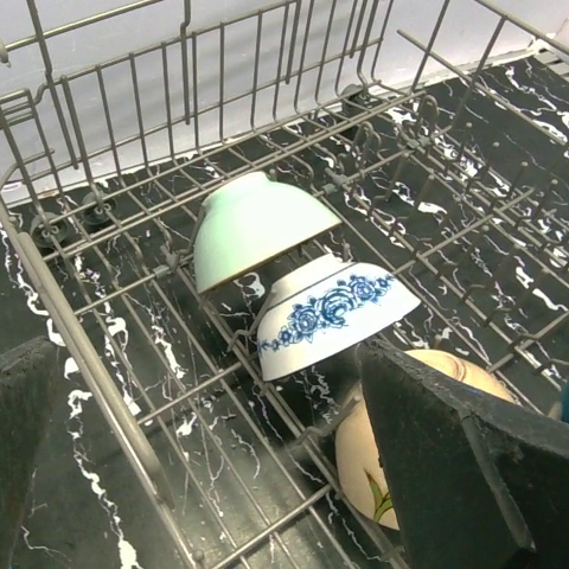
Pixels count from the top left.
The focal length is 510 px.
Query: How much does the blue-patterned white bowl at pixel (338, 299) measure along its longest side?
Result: It's about 9.5 cm long.
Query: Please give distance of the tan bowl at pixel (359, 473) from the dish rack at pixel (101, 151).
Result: 34.4 cm
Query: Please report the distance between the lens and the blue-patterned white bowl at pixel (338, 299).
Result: 30.7 cm.
